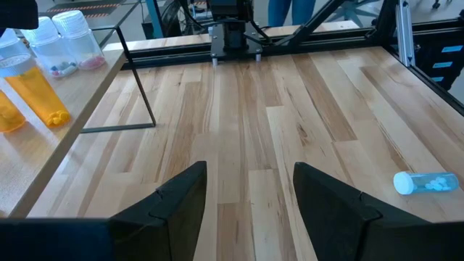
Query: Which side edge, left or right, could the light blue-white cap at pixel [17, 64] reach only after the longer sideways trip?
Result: Right.
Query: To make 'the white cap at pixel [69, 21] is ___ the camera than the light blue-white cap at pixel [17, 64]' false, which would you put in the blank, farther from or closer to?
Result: Closer to.
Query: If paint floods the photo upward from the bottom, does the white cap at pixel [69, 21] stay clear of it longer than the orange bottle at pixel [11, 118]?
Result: Yes.
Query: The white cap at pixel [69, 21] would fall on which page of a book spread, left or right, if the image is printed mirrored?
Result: Right.
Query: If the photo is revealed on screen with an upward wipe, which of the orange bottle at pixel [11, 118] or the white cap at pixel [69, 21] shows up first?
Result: The orange bottle.
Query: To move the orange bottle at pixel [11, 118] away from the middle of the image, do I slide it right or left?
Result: Left.
